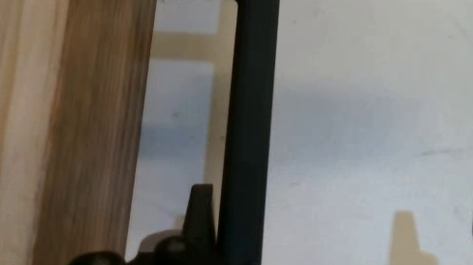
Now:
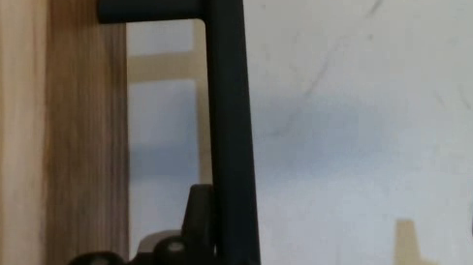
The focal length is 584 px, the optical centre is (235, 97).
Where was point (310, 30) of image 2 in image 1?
out of view
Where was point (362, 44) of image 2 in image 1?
out of view
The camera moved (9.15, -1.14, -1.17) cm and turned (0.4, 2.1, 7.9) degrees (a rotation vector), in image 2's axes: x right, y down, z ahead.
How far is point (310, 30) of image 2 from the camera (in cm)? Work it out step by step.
Same point in image 1: out of view, so can't triangulate
Depth by eye: about 28.5 cm
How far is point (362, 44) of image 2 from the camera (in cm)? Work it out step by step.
Same point in image 1: out of view, so can't triangulate
Depth by eye: about 28.2 cm
